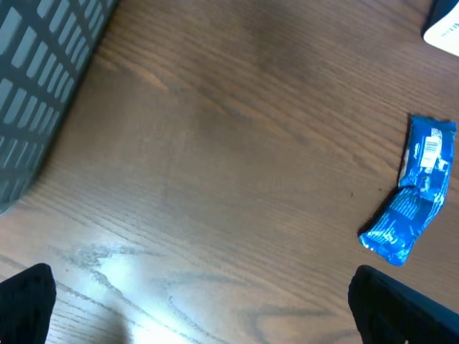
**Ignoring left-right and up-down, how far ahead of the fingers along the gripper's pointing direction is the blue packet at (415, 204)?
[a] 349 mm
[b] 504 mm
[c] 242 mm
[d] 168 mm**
[c] 242 mm

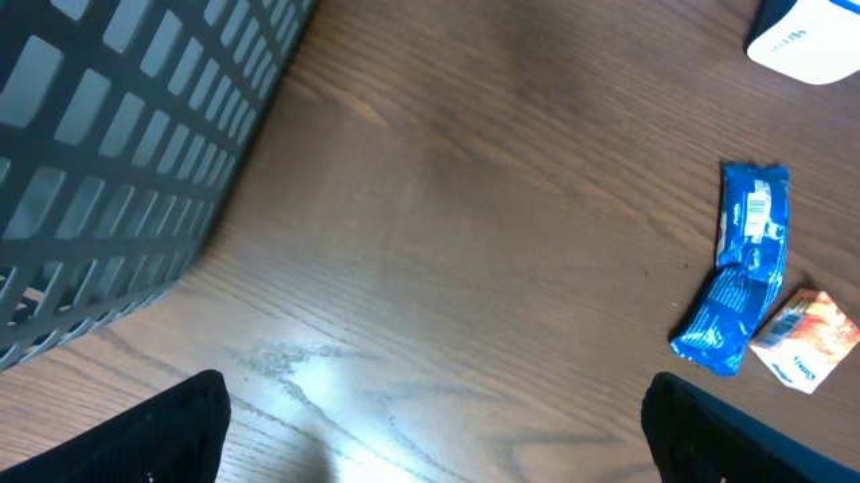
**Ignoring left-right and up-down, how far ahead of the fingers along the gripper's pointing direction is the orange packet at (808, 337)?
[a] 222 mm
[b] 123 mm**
[a] 222 mm

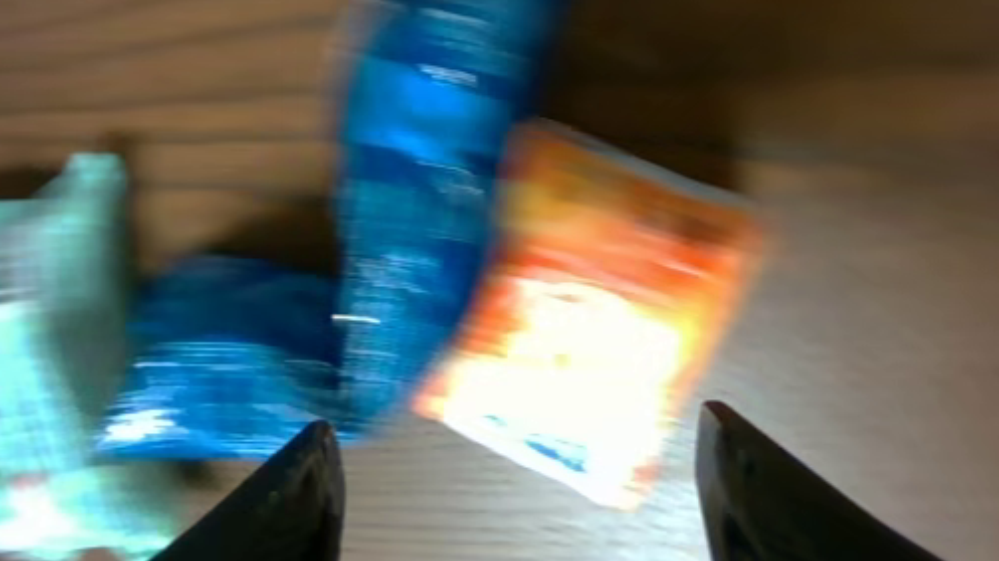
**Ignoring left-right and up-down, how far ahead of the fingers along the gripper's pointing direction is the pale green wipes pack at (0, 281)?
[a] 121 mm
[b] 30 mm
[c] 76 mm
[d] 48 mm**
[c] 76 mm

